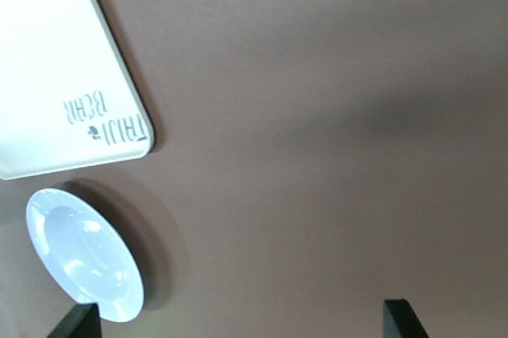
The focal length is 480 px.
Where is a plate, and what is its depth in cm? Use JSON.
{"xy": [81, 249], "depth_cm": 69.8}
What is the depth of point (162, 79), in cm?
49.0
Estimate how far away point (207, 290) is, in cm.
60.2
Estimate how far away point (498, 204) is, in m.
0.365
